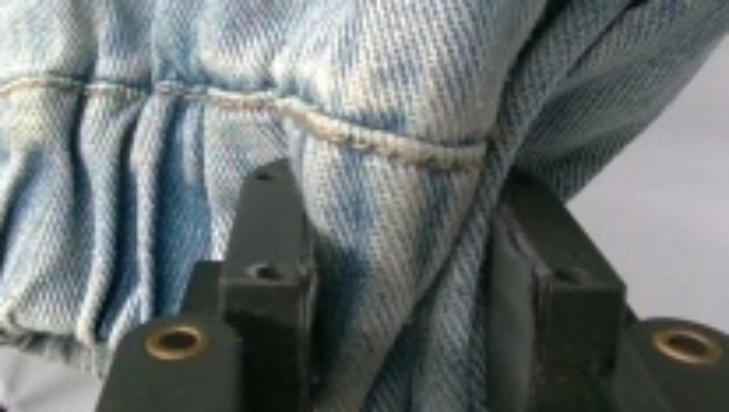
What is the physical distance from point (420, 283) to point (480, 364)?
1.2cm

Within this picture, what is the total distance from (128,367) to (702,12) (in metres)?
0.071

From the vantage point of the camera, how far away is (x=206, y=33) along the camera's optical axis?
0.114m

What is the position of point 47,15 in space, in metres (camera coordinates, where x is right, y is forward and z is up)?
(-0.058, 0.133, 0.034)

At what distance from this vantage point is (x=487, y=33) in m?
0.078

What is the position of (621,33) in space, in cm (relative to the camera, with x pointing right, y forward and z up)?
(2.9, 8.7, 1.9)

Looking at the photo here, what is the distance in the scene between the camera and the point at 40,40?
0.133 meters

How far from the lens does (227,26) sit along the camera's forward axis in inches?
4.28

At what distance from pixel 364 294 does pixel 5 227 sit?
78mm

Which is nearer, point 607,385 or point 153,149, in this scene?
point 607,385

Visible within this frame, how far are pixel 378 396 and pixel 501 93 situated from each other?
1.47 inches

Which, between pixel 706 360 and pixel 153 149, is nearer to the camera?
pixel 706 360

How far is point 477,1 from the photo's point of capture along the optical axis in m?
0.076

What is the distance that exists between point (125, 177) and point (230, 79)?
0.033m

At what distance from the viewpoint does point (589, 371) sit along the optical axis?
76 millimetres

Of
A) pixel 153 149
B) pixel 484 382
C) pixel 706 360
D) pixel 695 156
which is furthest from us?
pixel 695 156

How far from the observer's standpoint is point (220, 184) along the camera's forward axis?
0.115 meters

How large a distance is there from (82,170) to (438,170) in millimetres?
77

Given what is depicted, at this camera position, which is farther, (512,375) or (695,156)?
(695,156)

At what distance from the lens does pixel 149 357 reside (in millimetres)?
65

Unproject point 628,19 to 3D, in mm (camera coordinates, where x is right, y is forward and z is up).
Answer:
(29, 86, 21)

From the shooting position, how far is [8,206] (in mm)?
131

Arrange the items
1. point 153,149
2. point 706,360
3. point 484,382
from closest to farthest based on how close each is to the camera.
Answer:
point 706,360 → point 484,382 → point 153,149
